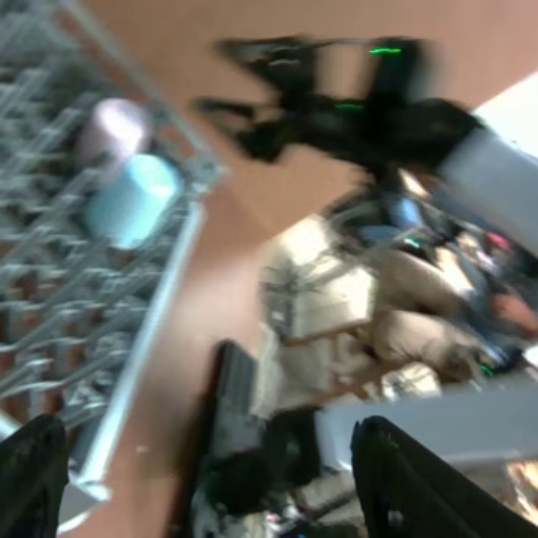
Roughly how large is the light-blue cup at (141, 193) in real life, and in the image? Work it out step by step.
Real span ≈ 10.6 cm
Endpoints: (101, 237), (169, 164)
Span in the image = √((169 - 101)² + (237 - 164)²) = 100 px
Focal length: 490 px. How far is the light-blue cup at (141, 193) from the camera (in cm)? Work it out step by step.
Distance = focal length × real span / span in the image = 490 × 10.6 / 100 = 51.9 cm
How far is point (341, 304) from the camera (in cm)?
259.9
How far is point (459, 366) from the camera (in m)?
1.751
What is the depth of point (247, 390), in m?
0.636
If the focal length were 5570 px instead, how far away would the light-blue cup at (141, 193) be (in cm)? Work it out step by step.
Distance = focal length × real span / span in the image = 5570 × 10.6 / 100 = 590.4 cm
